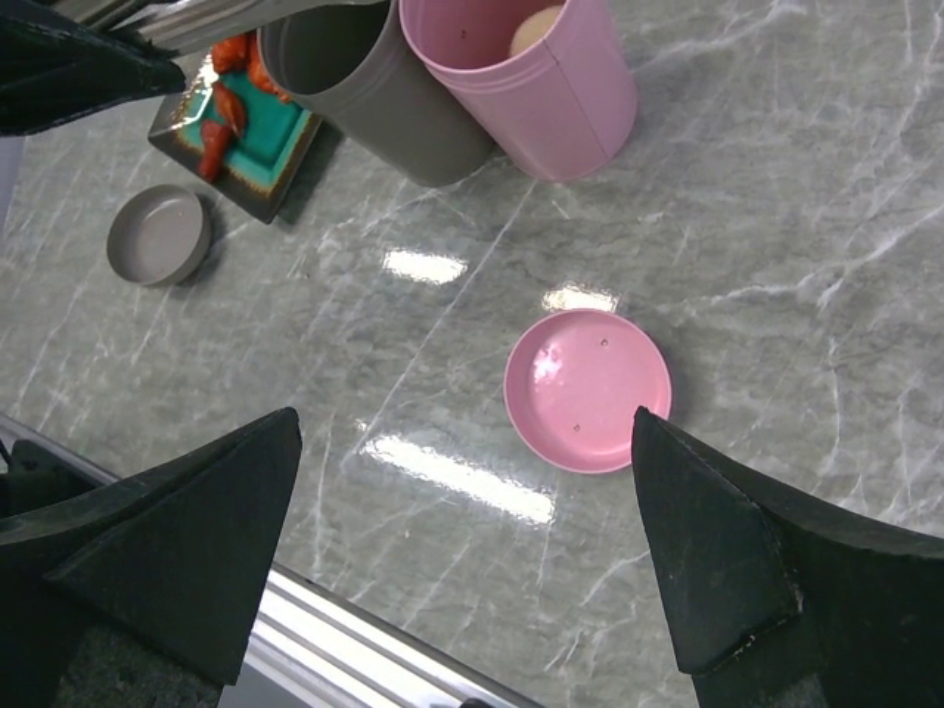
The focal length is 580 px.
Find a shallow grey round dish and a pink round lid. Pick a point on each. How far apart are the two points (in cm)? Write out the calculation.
Shallow grey round dish: at (158, 236), depth ≈ 60.0 cm
Pink round lid: at (584, 368), depth ≈ 40.6 cm
Gap in the image plane ≈ 43.0 cm
Depth gap = 60.0 − 40.6 = 19.4 cm
Distance = √(gap in the image plane² + depth gap²) = √(43.0² + 19.4²) = 47.2 cm
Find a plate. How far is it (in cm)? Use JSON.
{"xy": [263, 161], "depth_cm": 55.0}
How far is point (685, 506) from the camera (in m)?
0.108
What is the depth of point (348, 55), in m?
0.426
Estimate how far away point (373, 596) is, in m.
0.472
